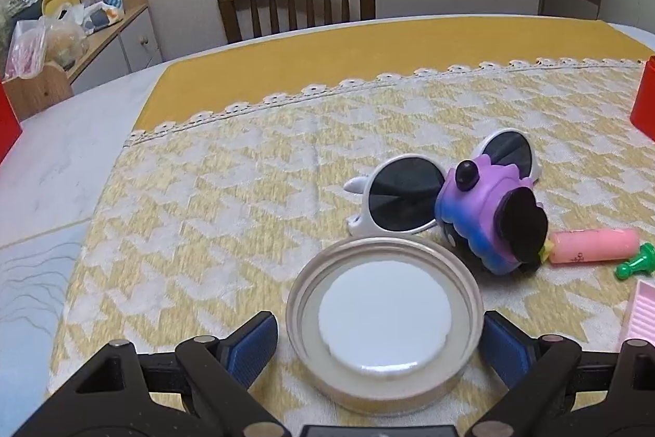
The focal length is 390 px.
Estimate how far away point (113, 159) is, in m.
0.29
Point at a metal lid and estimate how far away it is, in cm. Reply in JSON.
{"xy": [413, 390], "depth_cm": 12.9}
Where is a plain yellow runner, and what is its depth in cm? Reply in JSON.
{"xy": [257, 70], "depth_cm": 37.9}
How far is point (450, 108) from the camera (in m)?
0.30
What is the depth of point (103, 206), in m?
0.24
